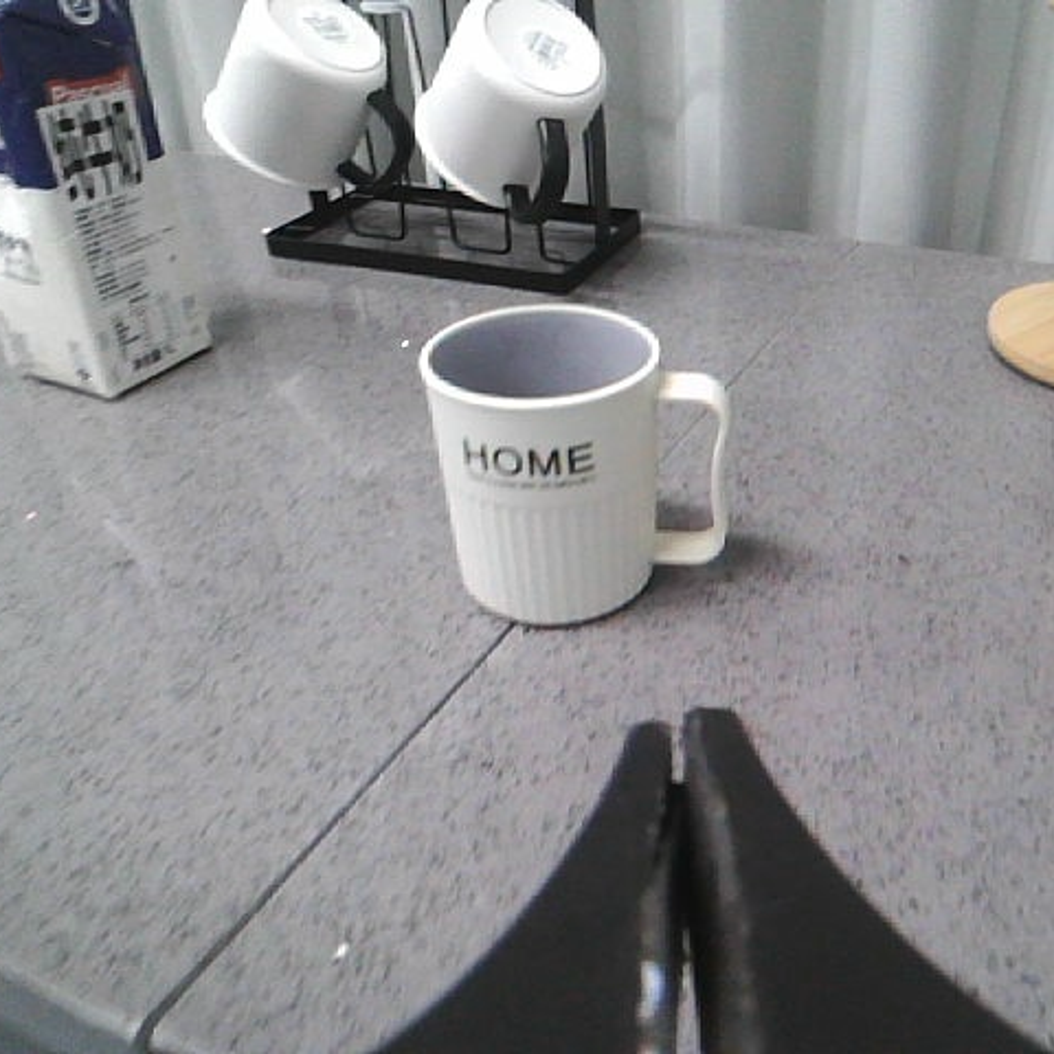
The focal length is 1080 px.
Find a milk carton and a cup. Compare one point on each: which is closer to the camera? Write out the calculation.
Milk carton: at (88, 275), depth ≈ 52.7 cm
Cup: at (591, 550), depth ≈ 38.1 cm
Depths: 38.1 < 52.7
Closer: cup
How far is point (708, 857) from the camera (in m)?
0.09
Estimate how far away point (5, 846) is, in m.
0.32
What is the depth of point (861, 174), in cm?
75.1
